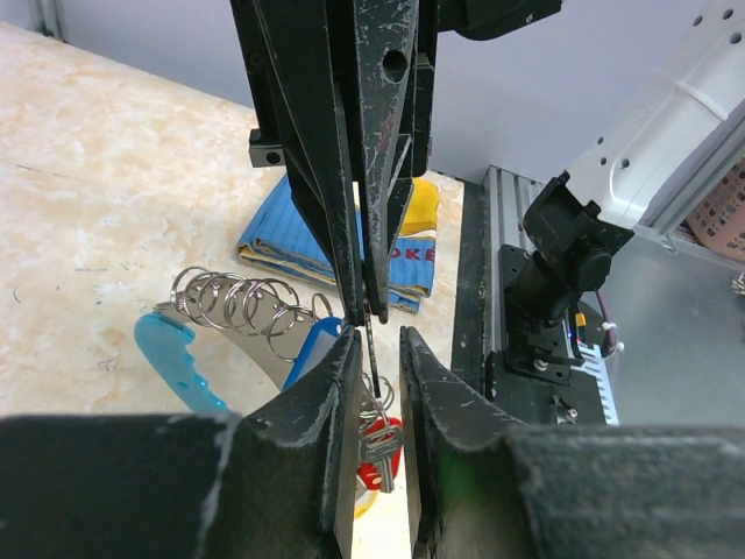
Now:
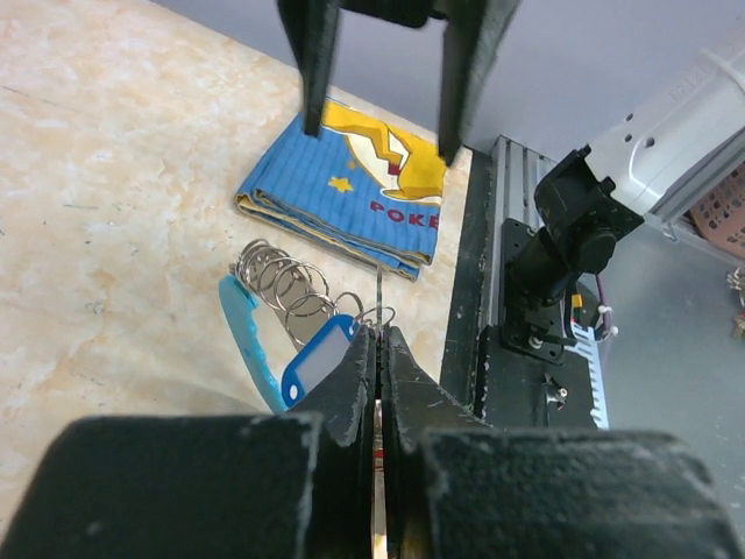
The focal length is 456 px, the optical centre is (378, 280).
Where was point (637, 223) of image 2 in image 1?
[627, 237]
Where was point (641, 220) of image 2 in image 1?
[632, 234]
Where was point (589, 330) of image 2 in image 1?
[595, 348]
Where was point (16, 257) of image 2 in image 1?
[32, 323]
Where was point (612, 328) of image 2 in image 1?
[618, 344]
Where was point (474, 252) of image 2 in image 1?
[473, 280]
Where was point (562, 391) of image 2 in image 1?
[572, 412]
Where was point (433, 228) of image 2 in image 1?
[430, 261]
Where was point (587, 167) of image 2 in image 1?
[569, 192]
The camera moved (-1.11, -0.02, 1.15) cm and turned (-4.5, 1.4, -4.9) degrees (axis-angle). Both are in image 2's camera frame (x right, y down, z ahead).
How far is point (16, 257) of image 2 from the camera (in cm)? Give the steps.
In image 1: (32, 323)
Lens distortion: small
Corrected for the turn = (32, 323) rotated by (4.5, -1.4, 4.9) degrees = (14, 257)
Parallax in x = 14 - 16 = -2 px, too small to triangulate
Estimated depth: about 32.4 cm
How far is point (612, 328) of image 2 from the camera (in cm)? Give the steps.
In image 1: (618, 344)
Lens distortion: small
Corrected for the turn = (618, 344) rotated by (4.5, -1.4, 4.9) degrees = (597, 327)
Parallax in x = 597 - 612 = -15 px
Pixels from centre = 597 - 378 = 219 px
Depth = (focal length * move right - pixels from centre * move ahead) / parallax = (456 * (-1.11) - 219 * 1.15) / (-15) = (-506.16 - 251.85) / (-15) = -758.01 / (-15) = 50.5 cm
